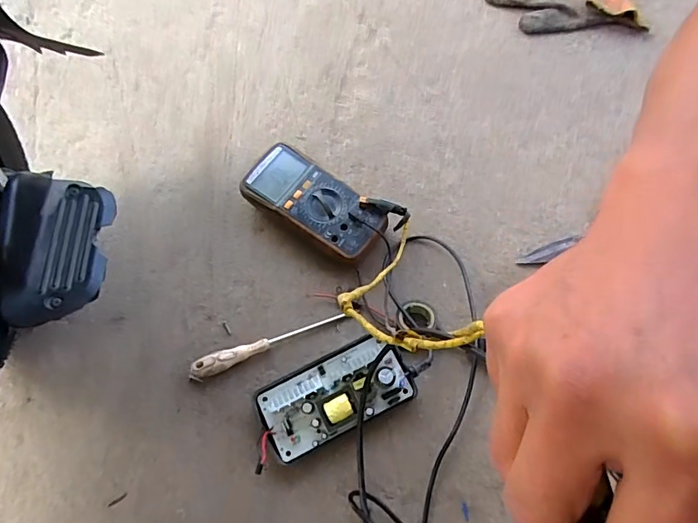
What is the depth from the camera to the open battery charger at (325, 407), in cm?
53.6
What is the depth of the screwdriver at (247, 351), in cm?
57.2
